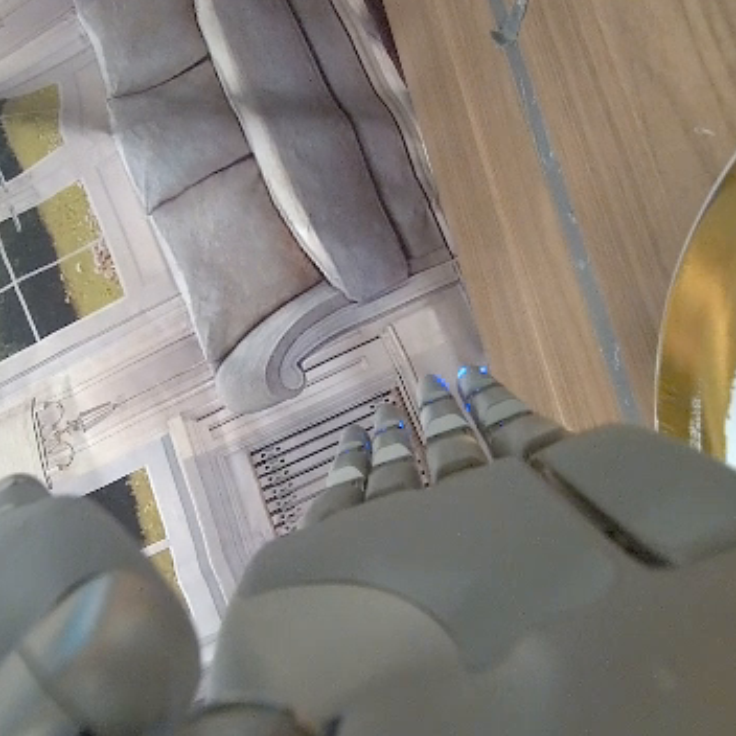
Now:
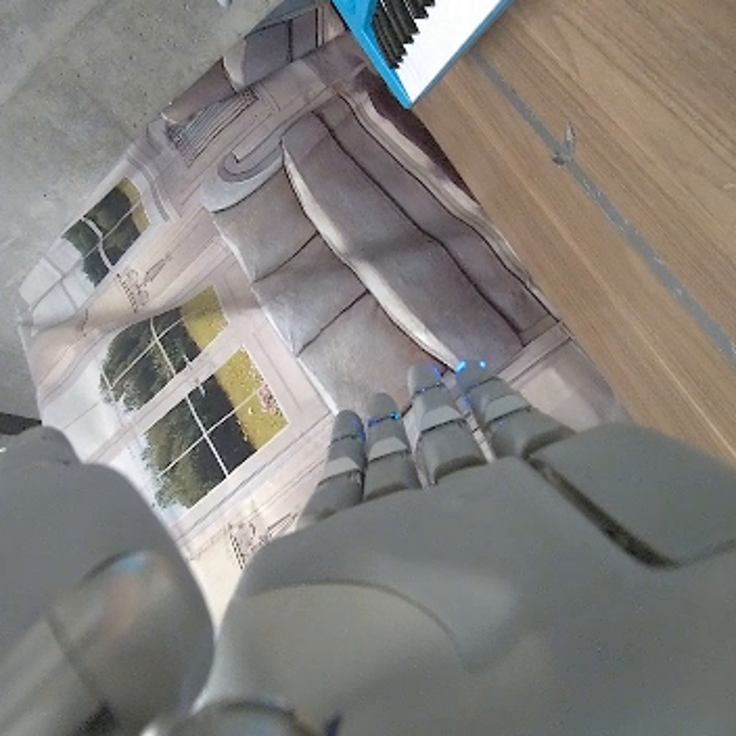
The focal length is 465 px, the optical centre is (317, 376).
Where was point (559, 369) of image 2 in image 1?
[439, 311]
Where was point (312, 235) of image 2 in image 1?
[201, 57]
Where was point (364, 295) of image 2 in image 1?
[246, 159]
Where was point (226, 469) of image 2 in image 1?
[38, 333]
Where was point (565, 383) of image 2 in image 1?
[441, 329]
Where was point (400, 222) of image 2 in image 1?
[311, 77]
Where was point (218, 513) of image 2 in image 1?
[21, 383]
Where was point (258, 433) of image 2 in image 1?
[84, 298]
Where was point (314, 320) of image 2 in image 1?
[178, 173]
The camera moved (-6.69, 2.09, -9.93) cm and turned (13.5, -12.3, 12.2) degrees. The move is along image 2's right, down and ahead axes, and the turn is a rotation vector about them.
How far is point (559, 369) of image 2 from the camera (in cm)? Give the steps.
In image 1: (439, 311)
Lens distortion: small
With the camera's turn undone = (439, 311) rotated by (-13.5, 12.3, -12.2) degrees = (545, 383)
Disparity in x = 545 - 559 = -14 px
Pixels from centre = 545 - 317 = 228 px
Depth = (focal length × move right - pixels from centre × move ahead) / disparity = (465 × (-6.69) - 228 × (-9.93)) / (-14) = (-3110.85 - (-2264.04)) / (-14) = -846.81 / (-14) = 60.5 cm
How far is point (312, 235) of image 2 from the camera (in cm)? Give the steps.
In image 1: (201, 57)
Lens distortion: small, but non-square pixels can throw off triangulation
Depth by eye ≈ 83.9 cm
